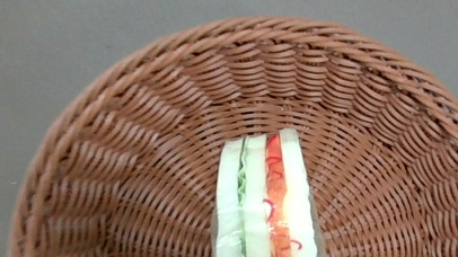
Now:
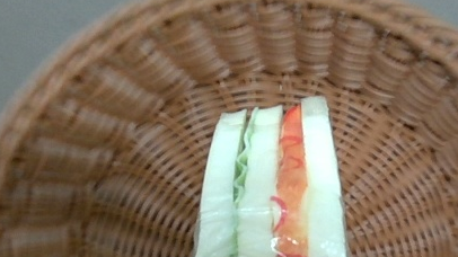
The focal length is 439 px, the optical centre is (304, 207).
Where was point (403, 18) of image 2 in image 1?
[382, 60]
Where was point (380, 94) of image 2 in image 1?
[363, 118]
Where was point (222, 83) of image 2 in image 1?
[234, 104]
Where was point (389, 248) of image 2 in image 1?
[368, 246]
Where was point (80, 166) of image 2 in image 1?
[110, 167]
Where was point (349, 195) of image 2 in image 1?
[336, 200]
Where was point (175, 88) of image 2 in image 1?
[194, 106]
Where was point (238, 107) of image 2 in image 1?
[246, 125]
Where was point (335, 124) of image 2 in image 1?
[326, 141]
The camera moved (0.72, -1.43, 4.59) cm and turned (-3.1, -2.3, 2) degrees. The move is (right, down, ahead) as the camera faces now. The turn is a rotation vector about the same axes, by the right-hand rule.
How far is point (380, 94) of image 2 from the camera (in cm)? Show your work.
Same point in image 1: (363, 118)
Lens distortion: small
Corrected for the turn = (363, 118) rotated by (3.1, 2.3, -2) degrees = (378, 90)
Disparity in y = 90 - 94 = -4 px, too small to triangulate
Depth ≈ 23.5 cm
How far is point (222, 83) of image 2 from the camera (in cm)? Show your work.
Same point in image 1: (234, 104)
Lens distortion: small
Corrected for the turn = (234, 104) rotated by (3.1, 2.3, -2) degrees = (247, 82)
Disparity in x = 247 - 222 = 25 px
Pixels from centre = 247 - 304 = -57 px
Depth = (focal length × move right - pixels from centre × move ahead) / disparity = (439 × 0.72 - (-57) × 4.59) / 25 = (316.08 - (-261.63)) / 25 = 577.71 / 25 = 23.1 cm
